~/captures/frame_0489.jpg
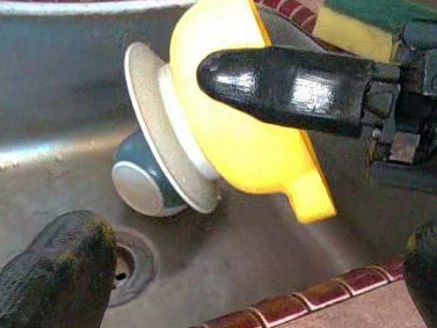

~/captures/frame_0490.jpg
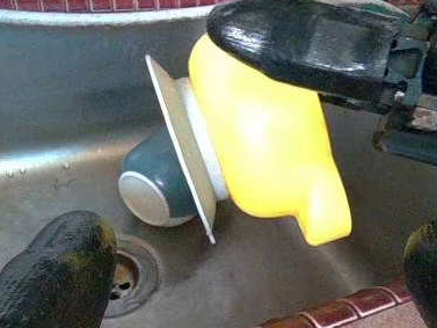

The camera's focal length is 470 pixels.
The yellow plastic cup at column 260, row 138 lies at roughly 208 millimetres from the camera.
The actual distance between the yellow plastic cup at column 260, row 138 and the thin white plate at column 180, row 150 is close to 37 millimetres.
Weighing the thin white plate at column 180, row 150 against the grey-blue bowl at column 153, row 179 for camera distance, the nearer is the thin white plate.
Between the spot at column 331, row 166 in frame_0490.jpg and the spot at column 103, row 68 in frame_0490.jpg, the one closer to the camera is the spot at column 331, row 166 in frame_0490.jpg.
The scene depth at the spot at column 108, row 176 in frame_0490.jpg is 460 millimetres.
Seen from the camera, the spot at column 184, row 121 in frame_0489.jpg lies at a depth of 226 millimetres.
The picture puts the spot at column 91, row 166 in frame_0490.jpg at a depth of 464 millimetres.
